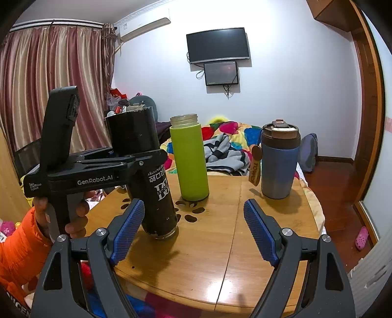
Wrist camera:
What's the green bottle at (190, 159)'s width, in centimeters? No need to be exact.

6 cm

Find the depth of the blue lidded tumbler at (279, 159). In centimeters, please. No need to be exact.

24 cm

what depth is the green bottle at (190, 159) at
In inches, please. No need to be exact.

11 in

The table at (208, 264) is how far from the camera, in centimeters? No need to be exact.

18 cm

